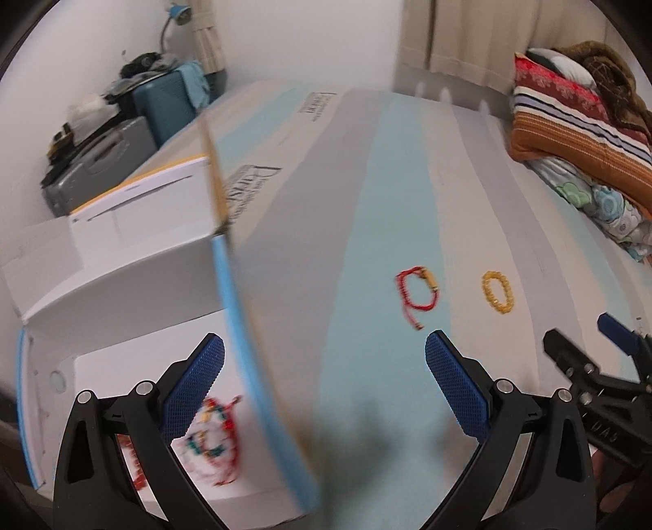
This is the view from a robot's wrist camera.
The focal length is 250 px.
How far does the camera sit from the spot at (296,182)? Report lengths in centimetres.
=> 47.6
How far does the camera sit from the spot at (281,194)? Report lengths in centimetres.
=> 44.8
How far does the camera sit from the spot at (483,203)? Report lengths in centimetres.
=> 45.2
How far does the camera sit from the spot at (204,406)? Report lengths in centimetres.
=> 21.8
How far does the camera sit from the spot at (408,78)? Report lengths in centimetres.
=> 81.7
How far does the camera sit from the spot at (527,337)? Report lengths in centimetres.
=> 25.8
Please report the distance between the lens and the spot at (386,342). Report lengths in centimetres.
=> 26.8
